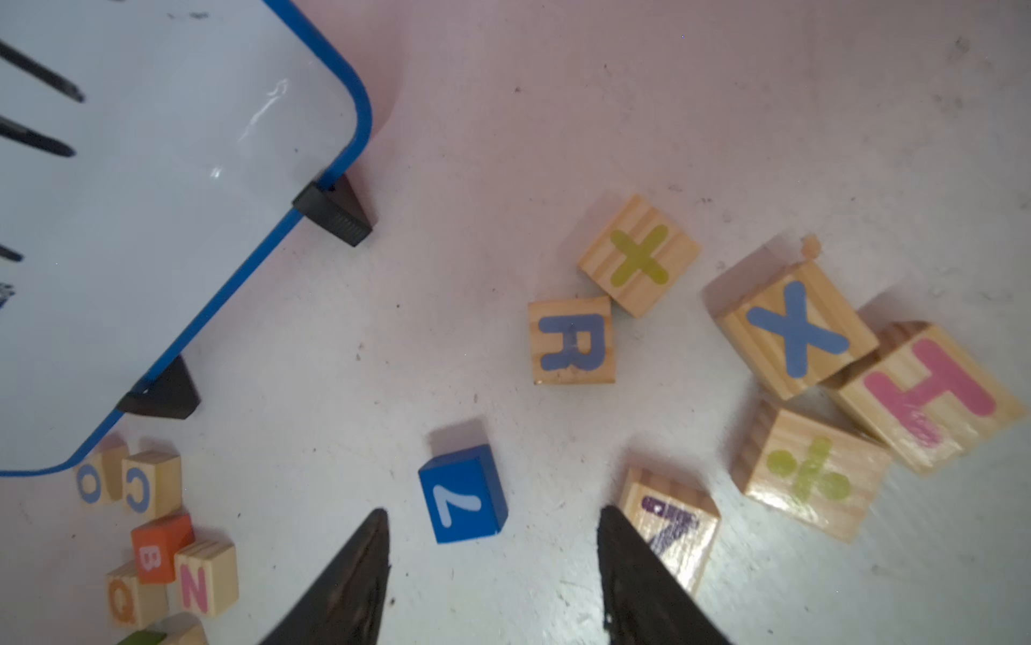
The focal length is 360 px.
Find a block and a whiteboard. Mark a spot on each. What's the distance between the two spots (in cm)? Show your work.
Block: at (642, 251), depth ≈ 12.5 cm
Whiteboard: at (216, 115), depth ≈ 12.6 cm
Offset across the image ≈ 15.5 cm
Depth offset = 12.6 - 12.5 = 0.1 cm
Distance = sqrt(offset across the image^2 + depth offset^2) = sqrt(15.5^2 + 0.1^2) = 15.5 cm
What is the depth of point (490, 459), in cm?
15.6
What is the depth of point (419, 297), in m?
0.168
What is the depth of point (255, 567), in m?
0.205
